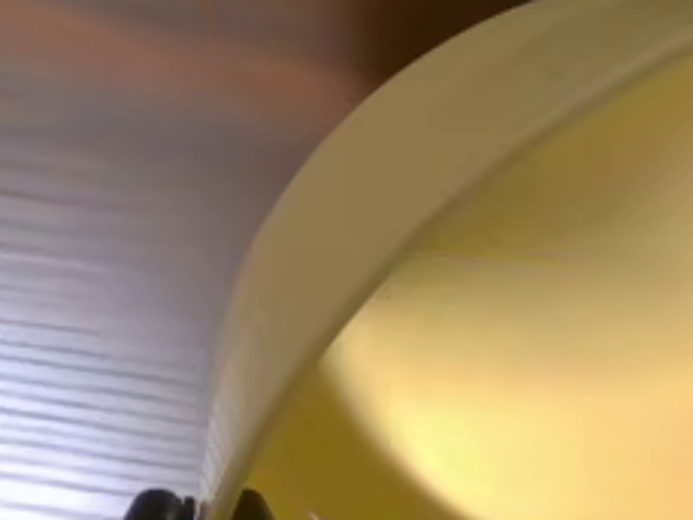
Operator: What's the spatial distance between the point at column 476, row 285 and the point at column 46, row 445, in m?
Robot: 0.094 meters.
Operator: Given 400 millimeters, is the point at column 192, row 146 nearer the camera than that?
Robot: Yep.
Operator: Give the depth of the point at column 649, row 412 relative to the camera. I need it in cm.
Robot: 17.4 centimeters.
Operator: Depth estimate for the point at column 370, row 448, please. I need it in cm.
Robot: 16.8 centimeters.
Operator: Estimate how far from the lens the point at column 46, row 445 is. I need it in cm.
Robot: 19.7 centimeters.
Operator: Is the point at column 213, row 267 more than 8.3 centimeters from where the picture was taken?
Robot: Yep.
